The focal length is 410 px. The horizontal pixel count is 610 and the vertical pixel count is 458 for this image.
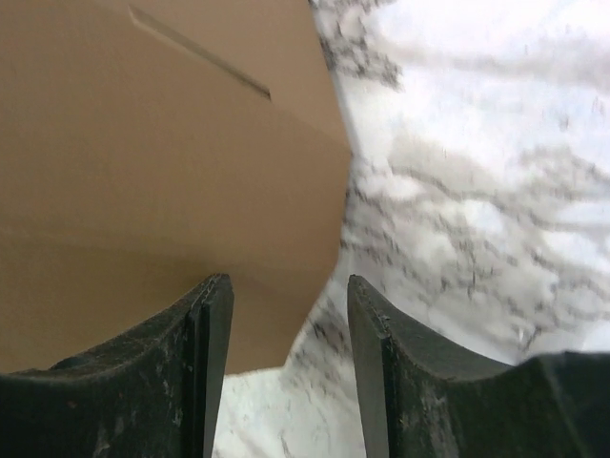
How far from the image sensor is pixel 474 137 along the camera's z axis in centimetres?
19.7

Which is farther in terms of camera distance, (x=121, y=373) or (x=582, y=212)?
(x=582, y=212)

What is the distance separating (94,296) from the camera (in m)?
0.114

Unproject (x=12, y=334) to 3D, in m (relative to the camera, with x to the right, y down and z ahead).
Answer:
(-0.074, 0.027, 0.104)

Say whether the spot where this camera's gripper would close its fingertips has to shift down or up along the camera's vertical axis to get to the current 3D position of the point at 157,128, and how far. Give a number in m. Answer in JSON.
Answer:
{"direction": "up", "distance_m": 0.050}

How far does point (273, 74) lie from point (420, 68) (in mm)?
90

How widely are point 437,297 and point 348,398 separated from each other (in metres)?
0.065

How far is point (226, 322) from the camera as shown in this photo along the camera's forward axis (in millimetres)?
133

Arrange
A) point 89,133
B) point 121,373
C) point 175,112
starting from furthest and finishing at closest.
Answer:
point 175,112 → point 89,133 → point 121,373

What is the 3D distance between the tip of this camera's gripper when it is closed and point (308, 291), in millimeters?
45

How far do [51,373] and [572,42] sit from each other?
0.228m

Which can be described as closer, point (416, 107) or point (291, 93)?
point (291, 93)

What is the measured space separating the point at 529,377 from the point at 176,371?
6.9cm

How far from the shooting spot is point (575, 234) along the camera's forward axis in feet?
0.558

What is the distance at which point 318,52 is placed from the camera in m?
0.231

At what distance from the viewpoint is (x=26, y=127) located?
0.314 ft

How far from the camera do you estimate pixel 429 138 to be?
207 mm

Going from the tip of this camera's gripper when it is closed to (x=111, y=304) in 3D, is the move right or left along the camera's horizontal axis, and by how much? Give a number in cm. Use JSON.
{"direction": "left", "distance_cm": 5.0}

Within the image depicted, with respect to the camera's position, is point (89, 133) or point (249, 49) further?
point (249, 49)

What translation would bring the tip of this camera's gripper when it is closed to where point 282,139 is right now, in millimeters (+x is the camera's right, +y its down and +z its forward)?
(-3, -56, 17)

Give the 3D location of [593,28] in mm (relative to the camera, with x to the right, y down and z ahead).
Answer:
(128, -89, 183)

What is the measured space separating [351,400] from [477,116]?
14.9cm

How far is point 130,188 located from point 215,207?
3.0cm

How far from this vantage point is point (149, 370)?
0.234 feet

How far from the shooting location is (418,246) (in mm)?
199

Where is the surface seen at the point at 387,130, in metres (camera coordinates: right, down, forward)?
(0.044, -0.052, 0.219)

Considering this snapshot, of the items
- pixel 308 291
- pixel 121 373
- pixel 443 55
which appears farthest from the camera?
pixel 443 55
